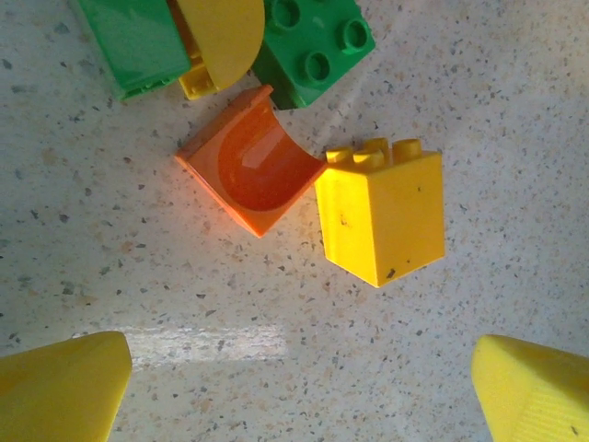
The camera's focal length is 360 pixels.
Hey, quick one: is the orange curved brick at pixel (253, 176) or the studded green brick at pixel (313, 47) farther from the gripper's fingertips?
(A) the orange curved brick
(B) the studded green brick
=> (B)
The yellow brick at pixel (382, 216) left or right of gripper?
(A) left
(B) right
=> (B)
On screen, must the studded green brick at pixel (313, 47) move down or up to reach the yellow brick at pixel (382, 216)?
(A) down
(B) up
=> (A)
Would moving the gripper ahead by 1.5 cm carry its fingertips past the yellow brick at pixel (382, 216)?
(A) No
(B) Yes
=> (A)
